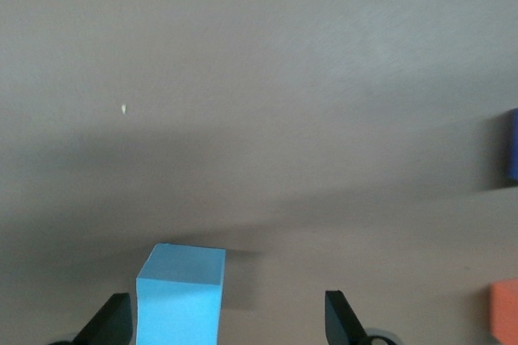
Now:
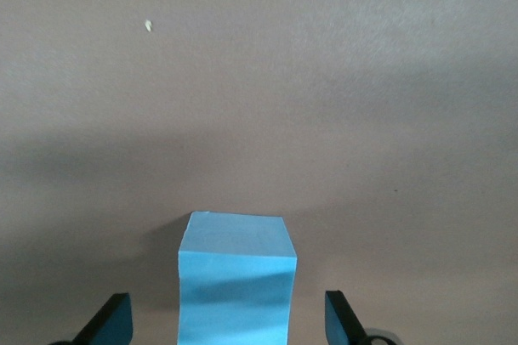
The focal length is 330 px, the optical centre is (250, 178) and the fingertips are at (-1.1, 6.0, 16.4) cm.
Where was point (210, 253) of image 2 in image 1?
[158, 279]
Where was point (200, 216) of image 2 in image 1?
[161, 247]
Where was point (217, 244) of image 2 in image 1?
[165, 272]
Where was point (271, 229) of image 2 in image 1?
[211, 260]
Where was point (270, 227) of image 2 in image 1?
[211, 258]
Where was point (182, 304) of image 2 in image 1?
[139, 316]
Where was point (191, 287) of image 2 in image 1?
[146, 304]
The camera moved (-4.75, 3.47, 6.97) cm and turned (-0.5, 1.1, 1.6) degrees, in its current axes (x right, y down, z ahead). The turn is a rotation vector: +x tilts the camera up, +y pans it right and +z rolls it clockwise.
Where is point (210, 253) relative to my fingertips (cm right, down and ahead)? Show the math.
In image 1: (158, 279)
Lens distortion: small
With the camera's turn undone = (158, 279) rotated by (0.5, -1.1, -1.6) degrees = (154, 279)
Disparity in x = 154 - 210 = -56 px
Pixels from centre = 154 - 250 = -96 px
Depth = (focal length × move right - pixels from centre × move ahead) / disparity = (330 × (-4.75) - (-96) × 6.97) / (-56) = (-1567.5 - (-669.12)) / (-56) = -898.38 / (-56) = 16.0 cm
Right of the camera = (x - centre x) × depth / focal length = (210 - 250) × 16.0 / 330 = -1.9 cm
Down from the camera = (y - centre y) × depth / focal length = (253 - 178) × 16.0 / 330 = 3.6 cm
Offset = (right, down, depth) - fingertips = (-1.9, 3.6, 16.0) - (-1.1, 6.0, 16.4) = (-0.8, -2.4, -0.4) cm
Between the fingers? no
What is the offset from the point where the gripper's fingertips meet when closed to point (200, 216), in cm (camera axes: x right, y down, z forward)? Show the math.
In image 1: (161, 247)
Lens distortion: small
With the camera's turn undone = (161, 247) rotated by (0.5, -1.1, -1.6) degrees = (156, 247)
Disparity in x = 156 - 200 = -44 px
Pixels from centre = 156 - 250 = -94 px
Depth = (focal length × move right - pixels from centre × move ahead) / disparity = (330 × (-4.75) - (-94) × 6.97) / (-44) = (-1567.5 - (-655.18)) / (-44) = -912.32 / (-44) = 20.7 cm
Right of the camera = (x - centre x) × depth / focal length = (200 - 250) × 20.7 / 330 = -3.1 cm
Down from the camera = (y - centre y) × depth / focal length = (216 - 178) × 20.7 / 330 = 2.4 cm
Offset = (right, down, depth) - fingertips = (-3.1, 2.4, 20.7) - (-1.1, 6.0, 16.4) = (-2.0, -3.6, 4.3) cm
Between the fingers? no
